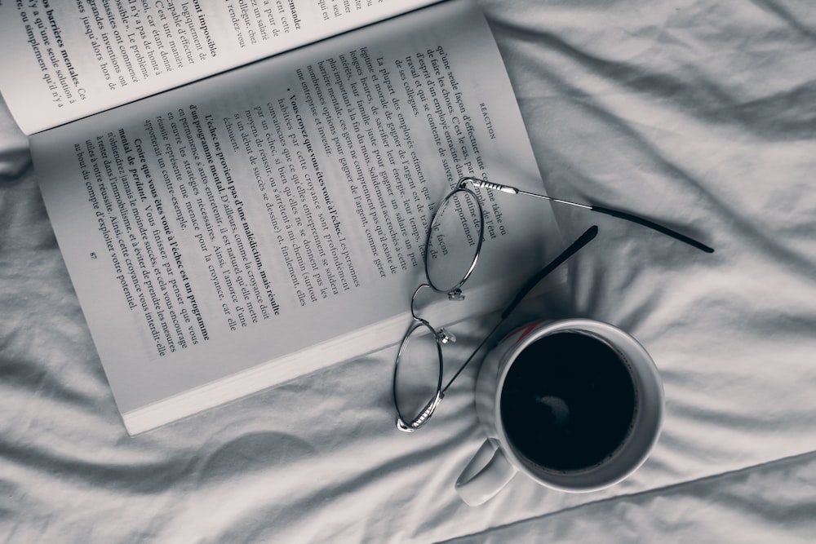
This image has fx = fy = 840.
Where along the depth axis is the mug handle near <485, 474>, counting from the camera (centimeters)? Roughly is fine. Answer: ~40cm
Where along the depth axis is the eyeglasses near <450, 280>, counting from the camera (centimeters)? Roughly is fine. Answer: ~43cm
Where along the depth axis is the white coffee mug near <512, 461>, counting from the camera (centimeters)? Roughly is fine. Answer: ~38cm
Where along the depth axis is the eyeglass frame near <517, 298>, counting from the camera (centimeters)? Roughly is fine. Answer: ~42cm
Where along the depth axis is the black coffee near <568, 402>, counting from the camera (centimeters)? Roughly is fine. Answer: ~40cm
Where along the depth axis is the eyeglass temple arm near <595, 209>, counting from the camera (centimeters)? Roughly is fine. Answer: ~43cm
